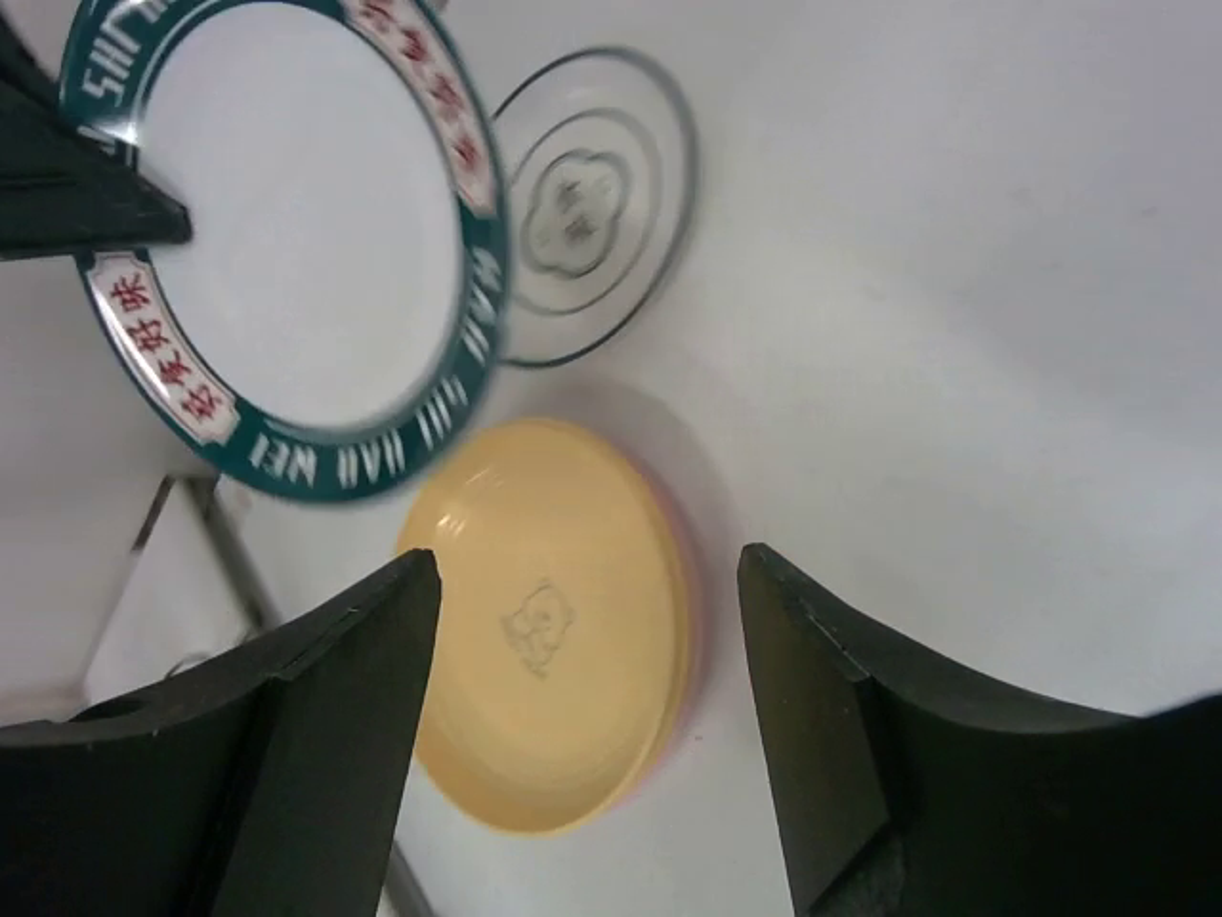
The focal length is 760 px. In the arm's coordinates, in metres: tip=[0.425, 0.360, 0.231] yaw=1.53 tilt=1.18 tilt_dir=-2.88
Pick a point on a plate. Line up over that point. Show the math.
Plate: pixel (316, 342)
Spot straight below the gripper: (890, 590)
Gap right in the picture: about -0.127 m
Gap up in the picture: about 0.080 m
Picture right, in the arm's axes = (cos(yaw), sin(yaw)) = (cos(1.53), sin(1.53)) = (0.041, 0.999)
Picture up, in the arm's axes = (-sin(yaw), cos(yaw)) = (-0.999, 0.041)
Move = gap right * picture right + gap up * picture up = -0.127 * (0.041, 0.999) + 0.080 * (-0.999, 0.041) = (-0.085, -0.124) m
Goal = tip + move = (0.425, 0.360) + (-0.085, -0.124) = (0.340, 0.236) m
Distance to move = sqrt((-0.085)^2 + (-0.124)^2) = 0.150 m
Lined up before moving (within 0.02 m)? 0.150 >= 0.02, so no
